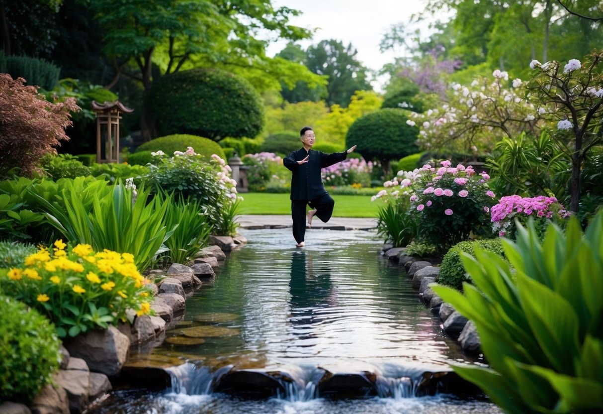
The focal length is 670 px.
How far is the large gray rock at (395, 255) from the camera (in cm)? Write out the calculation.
Endpoints: (384, 254), (405, 248)
True size ≈ 33.0 cm
Apparent size = √((405 - 384)² + (254 - 248)²) = 22 px
Distance = focal length × true size / apparent size = 670 × 33.0 / 22 = 1005.0 cm
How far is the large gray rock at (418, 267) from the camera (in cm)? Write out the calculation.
Endpoints: (408, 276), (429, 262)
True size ≈ 32.2 cm
Apparent size = √((429 - 408)² + (276 - 262)²) = 25 px
Distance = focal length × true size / apparent size = 670 × 32.2 / 25 = 863.0 cm
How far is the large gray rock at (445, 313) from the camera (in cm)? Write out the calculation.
Endpoints: (451, 305), (439, 318)
True size ≈ 15.8 cm
Apparent size = √((451 - 439)² + (318 - 305)²) = 18 px
Distance = focal length × true size / apparent size = 670 × 15.8 / 18 = 588.1 cm
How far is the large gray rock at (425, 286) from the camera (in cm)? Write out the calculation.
Endpoints: (418, 292), (434, 277)
True size ≈ 23.5 cm
Apparent size = √((434 - 418)² + (292 - 277)²) = 22 px
Distance = focal length × true size / apparent size = 670 × 23.5 / 22 = 715.7 cm
